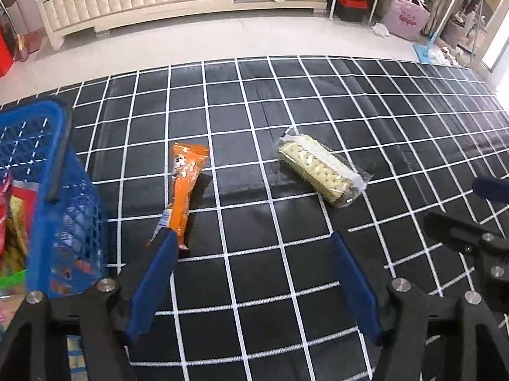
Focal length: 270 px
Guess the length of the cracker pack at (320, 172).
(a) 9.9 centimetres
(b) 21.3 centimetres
a
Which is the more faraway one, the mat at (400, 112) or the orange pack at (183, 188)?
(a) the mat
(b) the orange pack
a
